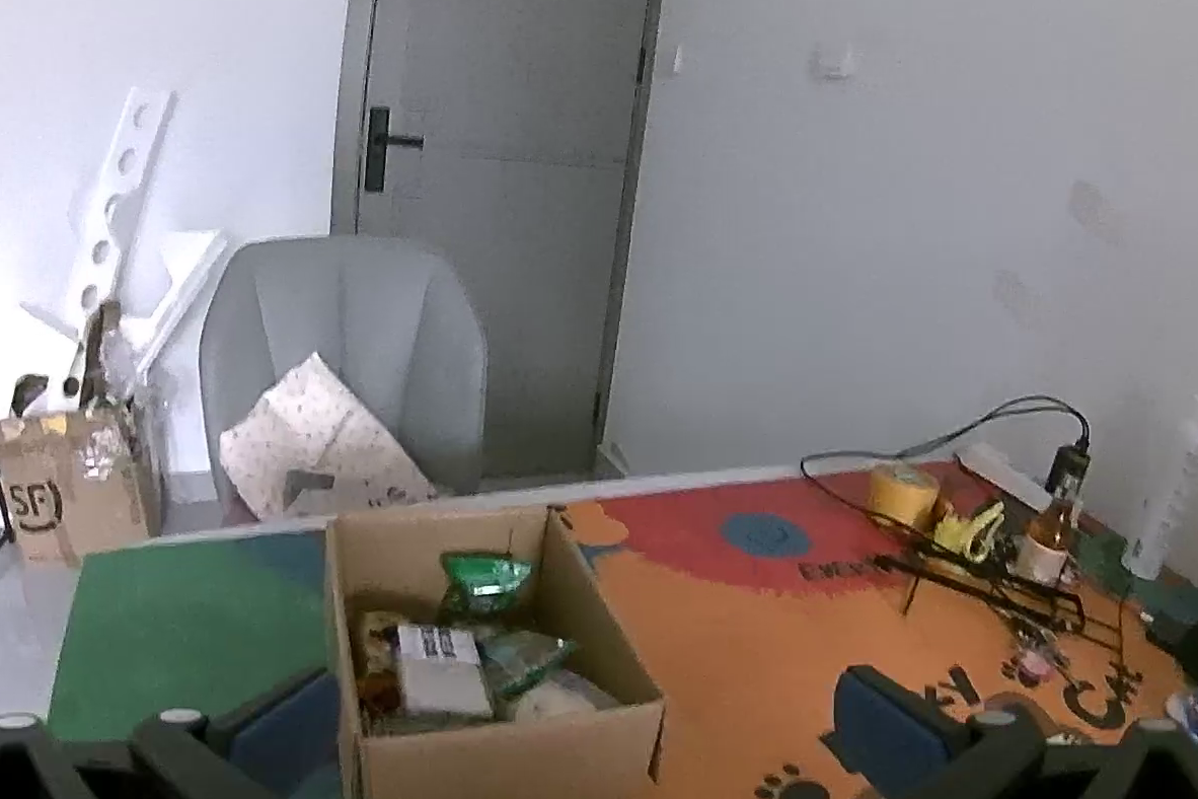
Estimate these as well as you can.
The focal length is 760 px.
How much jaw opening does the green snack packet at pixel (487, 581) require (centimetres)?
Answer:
5.0 centimetres
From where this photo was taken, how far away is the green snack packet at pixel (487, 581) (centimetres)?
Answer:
50.0 centimetres
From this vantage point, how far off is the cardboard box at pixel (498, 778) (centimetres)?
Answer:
35.6 centimetres
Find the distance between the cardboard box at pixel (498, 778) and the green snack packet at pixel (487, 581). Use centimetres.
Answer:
16.8 centimetres
